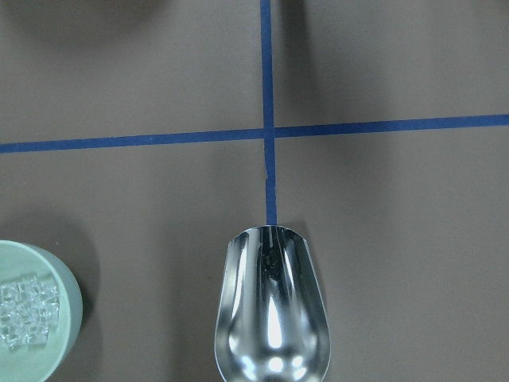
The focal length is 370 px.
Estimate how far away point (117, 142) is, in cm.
37.5
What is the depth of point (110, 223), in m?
0.373
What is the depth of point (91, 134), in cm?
38.0
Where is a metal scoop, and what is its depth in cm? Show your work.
Pixel: (270, 311)
Opposite edges: (219, 303), (323, 303)
Size in pixels = 323 − 219 = 104 px
Physical size ≈ 9.3 cm
Depth = focal length × physical size / size in pixels = 370 × 9.3 / 104 = 33.1 cm
